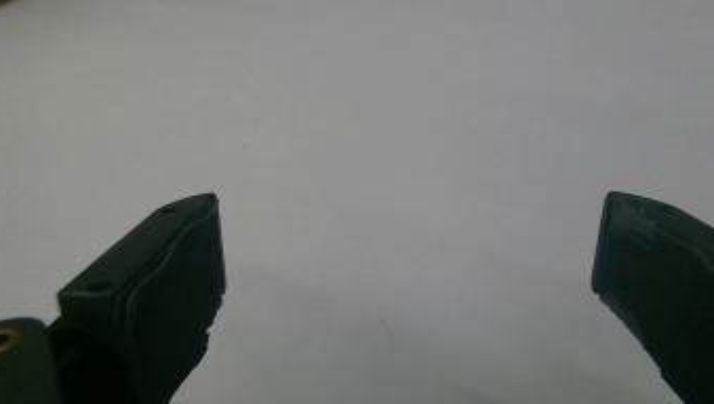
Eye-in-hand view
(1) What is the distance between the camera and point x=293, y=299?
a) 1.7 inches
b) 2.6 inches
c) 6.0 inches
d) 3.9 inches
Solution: c
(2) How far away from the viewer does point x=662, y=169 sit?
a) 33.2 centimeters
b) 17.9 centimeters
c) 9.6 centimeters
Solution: b
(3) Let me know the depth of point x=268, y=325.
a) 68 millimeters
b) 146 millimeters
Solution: b
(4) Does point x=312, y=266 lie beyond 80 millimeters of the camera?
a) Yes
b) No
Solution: a
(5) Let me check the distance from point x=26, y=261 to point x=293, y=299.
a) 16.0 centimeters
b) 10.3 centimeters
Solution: b
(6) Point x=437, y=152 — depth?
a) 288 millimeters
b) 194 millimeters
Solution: b
